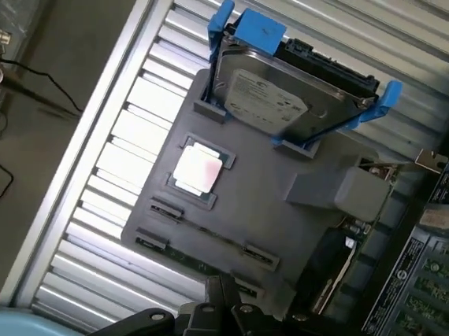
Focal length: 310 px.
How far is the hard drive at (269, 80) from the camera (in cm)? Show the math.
Actual size: about 10.0 cm
Endpoints: (217, 54), (348, 119)
Apparent size = sqrt((348 - 217)^2 + (119 - 54)^2) = 146 px
Depth = focal length * actual size / apparent size = 310 * 10.0 / 146 = 21.2 cm
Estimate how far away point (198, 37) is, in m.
0.339
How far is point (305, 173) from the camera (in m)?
0.333
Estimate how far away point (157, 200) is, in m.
0.328
